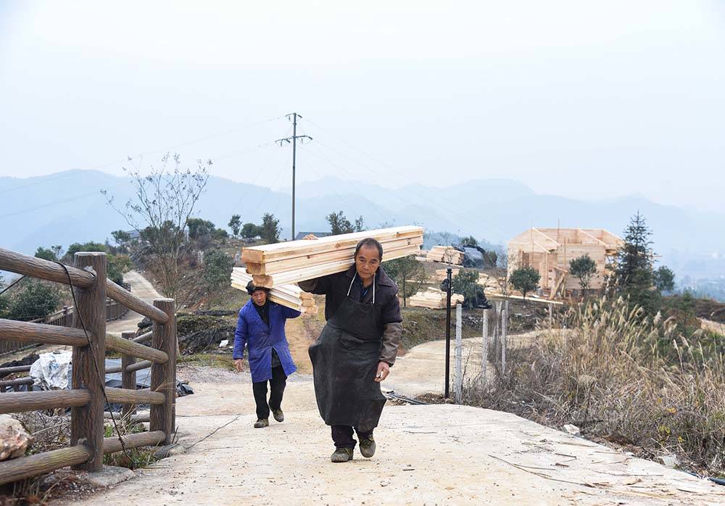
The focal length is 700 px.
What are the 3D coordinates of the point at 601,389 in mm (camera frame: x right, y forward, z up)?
(2985, 8789, -1708)

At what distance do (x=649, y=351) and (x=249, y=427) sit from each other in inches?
242

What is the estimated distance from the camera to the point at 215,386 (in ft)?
45.1

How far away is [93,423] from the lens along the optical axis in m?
4.54

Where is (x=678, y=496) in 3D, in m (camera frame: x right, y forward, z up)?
(2.09, 4.66, -1.61)

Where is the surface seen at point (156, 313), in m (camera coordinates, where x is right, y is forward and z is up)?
(-1.76, 6.03, -0.52)

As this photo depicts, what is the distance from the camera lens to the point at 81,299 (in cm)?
451

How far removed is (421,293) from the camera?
1094 inches

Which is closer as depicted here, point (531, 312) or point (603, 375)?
point (603, 375)

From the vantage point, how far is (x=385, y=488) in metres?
4.46

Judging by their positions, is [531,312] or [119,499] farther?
[531,312]

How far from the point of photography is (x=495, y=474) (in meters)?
4.98

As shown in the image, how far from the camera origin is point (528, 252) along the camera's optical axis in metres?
34.2

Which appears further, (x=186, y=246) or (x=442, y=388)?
(x=186, y=246)

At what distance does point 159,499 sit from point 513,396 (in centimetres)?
658

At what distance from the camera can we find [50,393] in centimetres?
414

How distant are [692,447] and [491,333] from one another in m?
4.57

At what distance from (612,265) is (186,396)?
871 inches

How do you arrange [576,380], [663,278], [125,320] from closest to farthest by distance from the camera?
[576,380], [125,320], [663,278]

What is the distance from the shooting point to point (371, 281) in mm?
5578

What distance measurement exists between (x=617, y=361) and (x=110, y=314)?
84.3ft

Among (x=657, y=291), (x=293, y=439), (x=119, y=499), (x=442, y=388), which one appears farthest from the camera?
(x=657, y=291)

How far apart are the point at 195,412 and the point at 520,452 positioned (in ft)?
20.6
